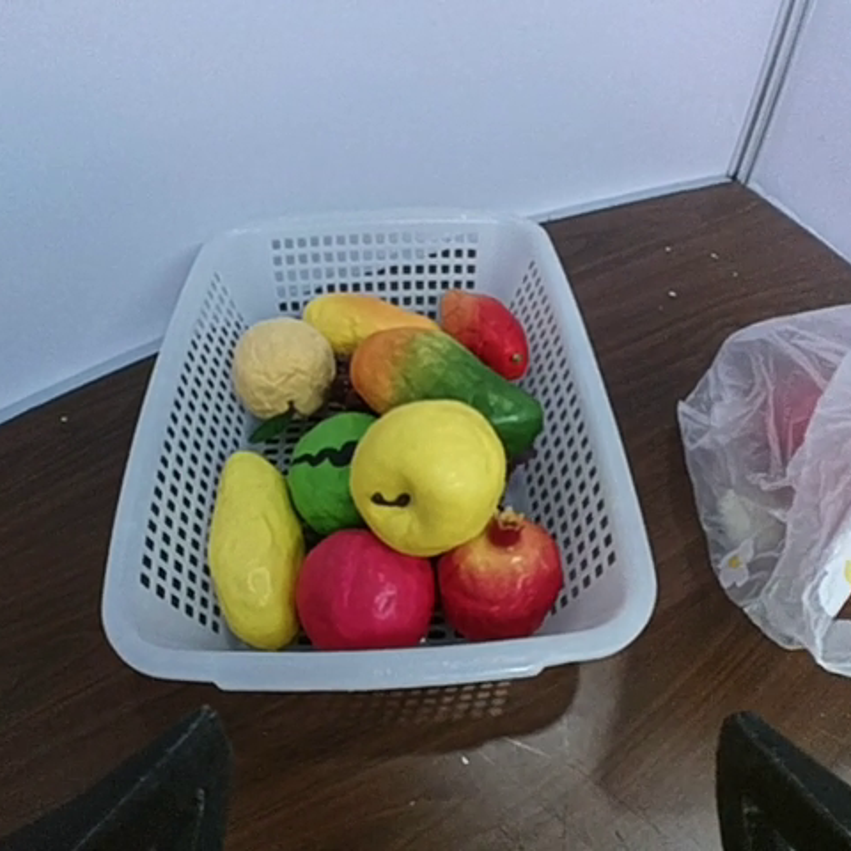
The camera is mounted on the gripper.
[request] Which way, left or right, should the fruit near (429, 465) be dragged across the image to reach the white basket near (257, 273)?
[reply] left
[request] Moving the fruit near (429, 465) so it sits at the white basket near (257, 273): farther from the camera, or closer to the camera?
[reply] farther
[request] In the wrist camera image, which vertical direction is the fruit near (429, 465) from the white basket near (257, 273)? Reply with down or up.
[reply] down
